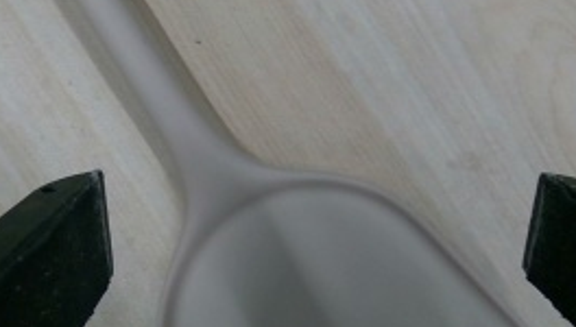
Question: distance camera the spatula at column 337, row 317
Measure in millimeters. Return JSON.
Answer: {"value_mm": 158}

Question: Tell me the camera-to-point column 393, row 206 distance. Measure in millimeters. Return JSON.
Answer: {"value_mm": 160}

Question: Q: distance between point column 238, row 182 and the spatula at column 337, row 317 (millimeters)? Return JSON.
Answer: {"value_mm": 55}

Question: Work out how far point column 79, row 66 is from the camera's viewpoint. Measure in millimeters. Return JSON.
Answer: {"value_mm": 155}

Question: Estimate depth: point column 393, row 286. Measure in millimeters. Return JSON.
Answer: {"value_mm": 159}

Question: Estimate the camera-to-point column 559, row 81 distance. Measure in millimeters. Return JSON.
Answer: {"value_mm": 166}

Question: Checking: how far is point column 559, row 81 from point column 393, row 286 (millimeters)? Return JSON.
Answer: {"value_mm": 91}

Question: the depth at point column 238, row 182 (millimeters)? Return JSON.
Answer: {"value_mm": 157}

